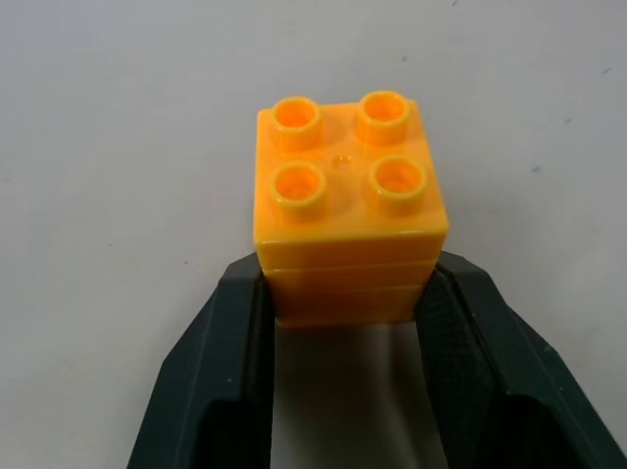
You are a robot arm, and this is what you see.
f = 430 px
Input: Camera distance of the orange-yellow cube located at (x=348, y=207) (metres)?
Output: About 0.074 metres from the camera.
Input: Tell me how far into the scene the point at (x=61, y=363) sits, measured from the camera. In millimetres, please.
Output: It's roughly 95 millimetres from the lens.
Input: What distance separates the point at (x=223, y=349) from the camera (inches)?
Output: 2.5 inches, roughly.
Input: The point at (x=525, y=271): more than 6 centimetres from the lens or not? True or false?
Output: true
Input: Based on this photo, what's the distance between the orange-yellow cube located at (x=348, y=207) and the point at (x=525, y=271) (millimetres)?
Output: approx 53 millimetres
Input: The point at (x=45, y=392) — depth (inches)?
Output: The depth is 3.6 inches.
